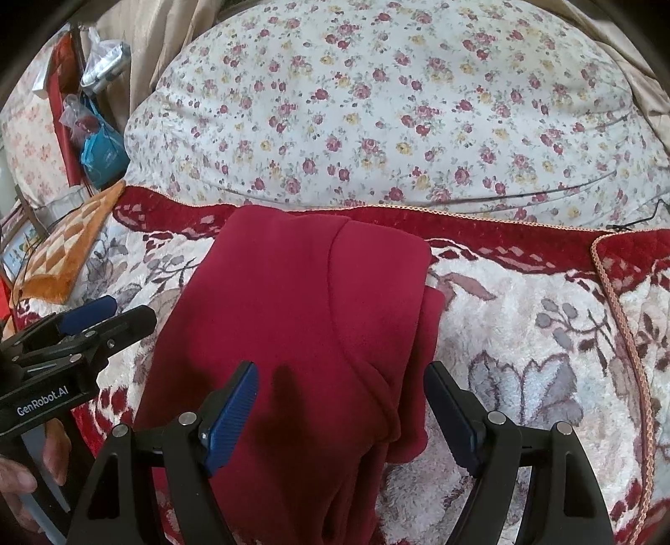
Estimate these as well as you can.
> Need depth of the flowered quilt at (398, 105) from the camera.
0.339m.
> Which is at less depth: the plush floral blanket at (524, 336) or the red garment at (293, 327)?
The red garment.
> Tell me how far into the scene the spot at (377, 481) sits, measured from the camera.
0.110m.
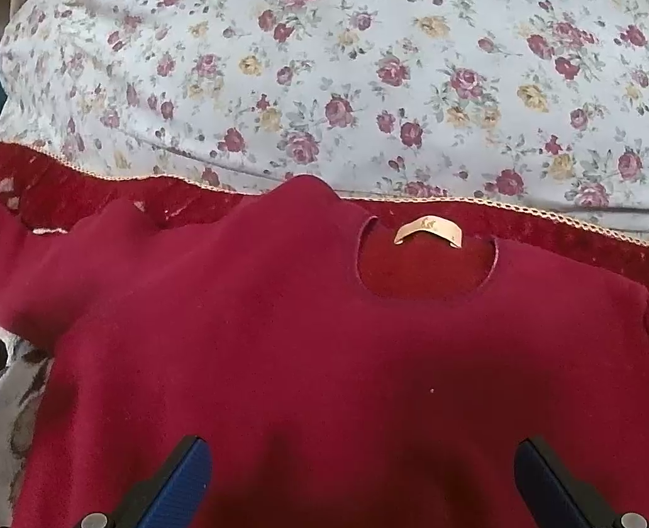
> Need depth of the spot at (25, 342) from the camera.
0.227m.
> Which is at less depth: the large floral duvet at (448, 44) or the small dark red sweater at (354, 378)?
The small dark red sweater.
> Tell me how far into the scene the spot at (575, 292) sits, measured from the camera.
0.203m.
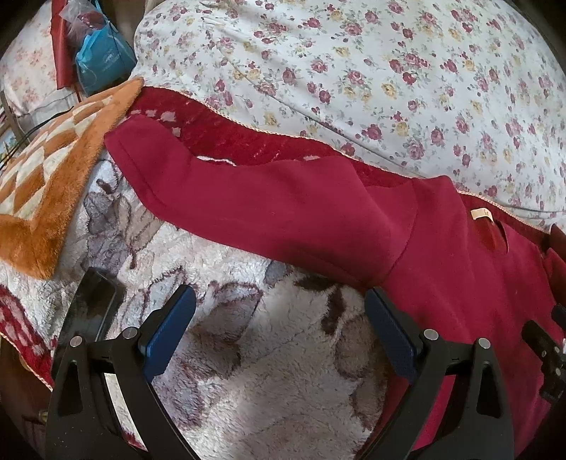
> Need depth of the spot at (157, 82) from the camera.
0.353m.
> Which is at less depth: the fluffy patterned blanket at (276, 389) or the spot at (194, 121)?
The fluffy patterned blanket at (276, 389).
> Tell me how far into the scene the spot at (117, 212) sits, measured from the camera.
0.218m.
